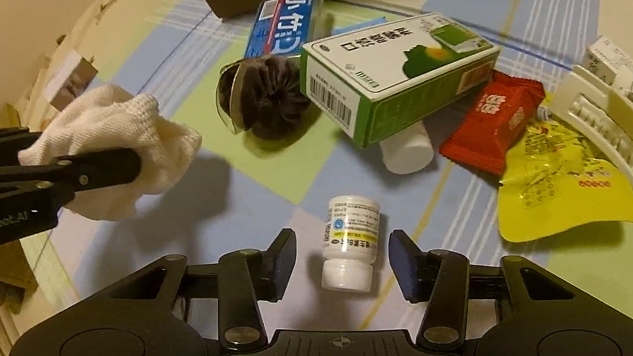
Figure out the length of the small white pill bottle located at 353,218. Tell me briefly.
I make the small white pill bottle located at 353,218 about 0.047 m.
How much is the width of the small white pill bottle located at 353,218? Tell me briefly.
Close to 0.026 m.
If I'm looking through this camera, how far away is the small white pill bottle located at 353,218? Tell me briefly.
Approximately 0.165 m.
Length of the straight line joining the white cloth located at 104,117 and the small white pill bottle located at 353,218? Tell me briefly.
approx 0.139 m
